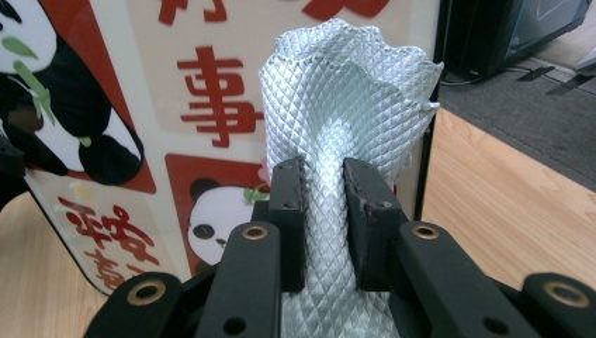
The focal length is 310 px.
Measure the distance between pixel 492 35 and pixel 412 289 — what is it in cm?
146.9

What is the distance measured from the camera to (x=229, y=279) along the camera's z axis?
0.057 metres

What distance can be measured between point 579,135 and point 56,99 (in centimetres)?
147.3

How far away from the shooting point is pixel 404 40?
0.293ft

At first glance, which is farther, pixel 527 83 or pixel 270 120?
pixel 527 83

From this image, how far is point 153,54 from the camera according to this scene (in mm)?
139

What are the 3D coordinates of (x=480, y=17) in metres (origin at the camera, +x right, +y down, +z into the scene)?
(0.718, -0.594, 1.180)

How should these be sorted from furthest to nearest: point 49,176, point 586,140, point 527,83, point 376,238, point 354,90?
point 527,83
point 586,140
point 49,176
point 354,90
point 376,238

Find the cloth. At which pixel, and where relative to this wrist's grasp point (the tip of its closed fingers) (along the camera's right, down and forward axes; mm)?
[338, 106], offset (5, -29, -14)

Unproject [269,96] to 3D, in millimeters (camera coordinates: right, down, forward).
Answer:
(-9, -24, 100)

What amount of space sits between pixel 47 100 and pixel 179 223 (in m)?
0.109

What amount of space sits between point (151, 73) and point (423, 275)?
14.5cm

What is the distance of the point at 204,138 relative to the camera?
0.504 feet

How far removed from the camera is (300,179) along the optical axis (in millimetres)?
90

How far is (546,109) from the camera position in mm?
1200

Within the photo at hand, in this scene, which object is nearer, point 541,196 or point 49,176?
point 49,176

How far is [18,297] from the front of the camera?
1.115 feet

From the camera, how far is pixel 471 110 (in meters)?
1.278
